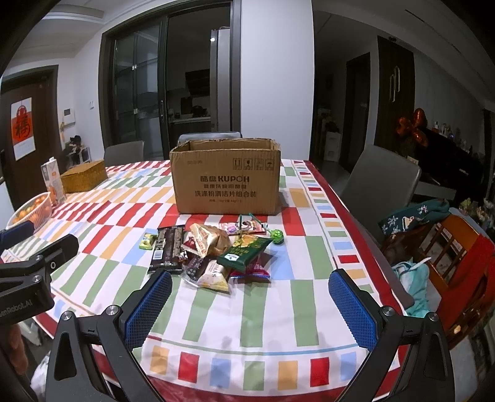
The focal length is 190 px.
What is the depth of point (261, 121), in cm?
143.0
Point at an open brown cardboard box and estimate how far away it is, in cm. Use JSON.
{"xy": [225, 179], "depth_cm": 38.6}
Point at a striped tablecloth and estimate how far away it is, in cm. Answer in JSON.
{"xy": [309, 256], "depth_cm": 32.0}
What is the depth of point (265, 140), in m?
0.477
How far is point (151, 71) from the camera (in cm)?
127.8
